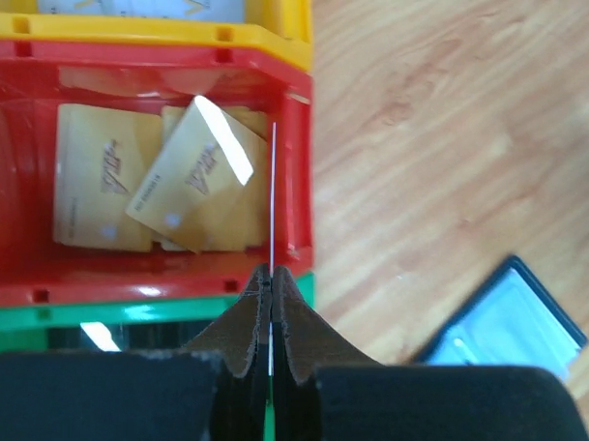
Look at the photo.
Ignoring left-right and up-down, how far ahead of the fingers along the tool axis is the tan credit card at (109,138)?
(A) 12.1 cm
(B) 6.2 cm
A

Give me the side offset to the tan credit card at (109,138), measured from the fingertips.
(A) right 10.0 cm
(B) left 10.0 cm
B

